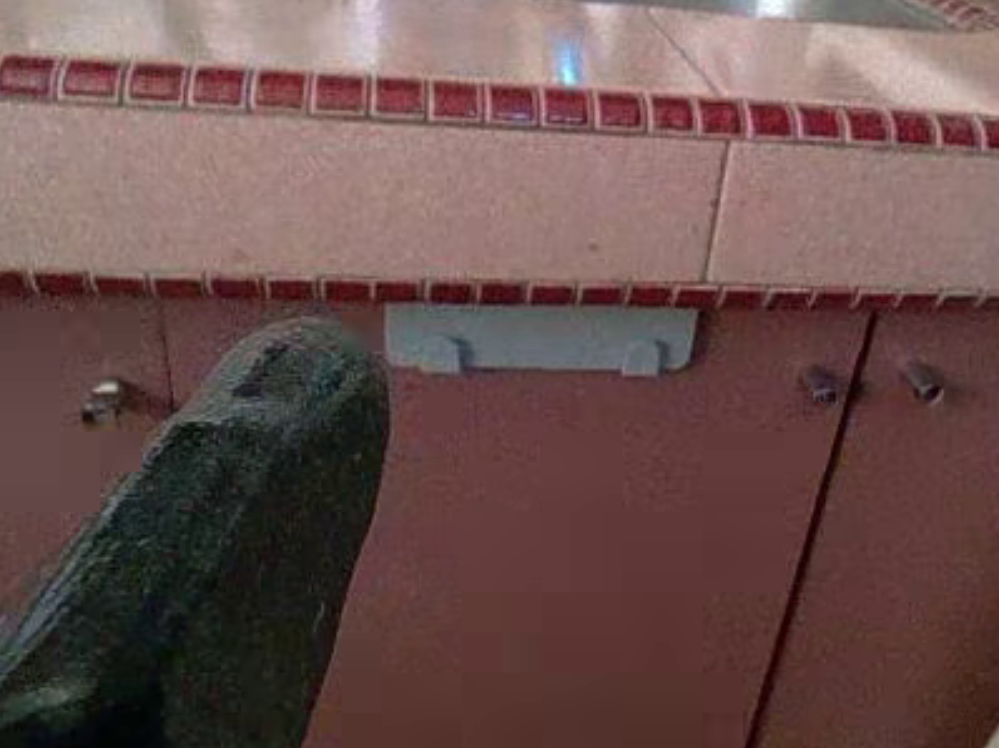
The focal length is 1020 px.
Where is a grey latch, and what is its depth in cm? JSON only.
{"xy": [641, 342], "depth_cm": 46.4}
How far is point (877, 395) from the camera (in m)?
0.517
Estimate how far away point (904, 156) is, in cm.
38.1
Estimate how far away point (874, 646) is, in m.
0.629
